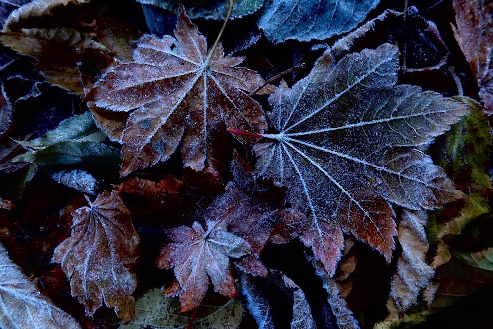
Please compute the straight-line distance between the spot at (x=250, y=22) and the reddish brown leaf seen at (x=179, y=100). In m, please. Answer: 0.053 meters
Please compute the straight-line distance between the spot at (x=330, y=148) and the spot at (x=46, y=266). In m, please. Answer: 0.139 meters
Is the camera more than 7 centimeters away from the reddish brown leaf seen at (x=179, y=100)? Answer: Yes
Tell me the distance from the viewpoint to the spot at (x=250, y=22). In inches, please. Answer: 7.3 inches
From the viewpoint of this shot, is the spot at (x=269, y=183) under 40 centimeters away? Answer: Yes
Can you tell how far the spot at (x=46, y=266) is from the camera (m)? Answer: 0.178 meters
